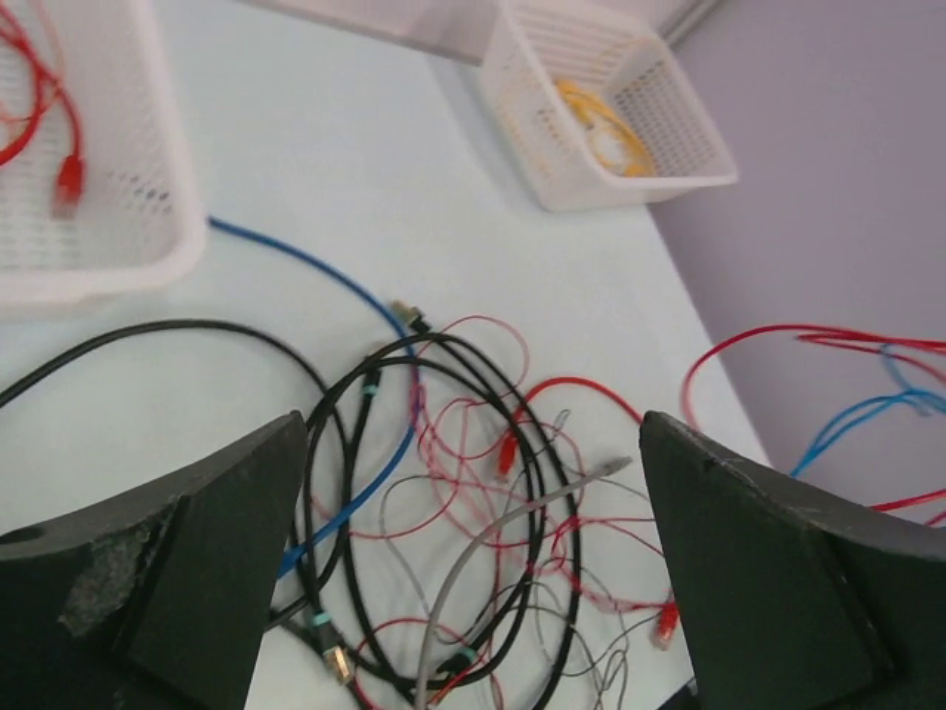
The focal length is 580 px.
Trimming one side off the image so that the red plug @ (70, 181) is cut out, which side goes, the left or right? left
If I poke the red plug on its left side, will it slide toward the centre of the photo? yes
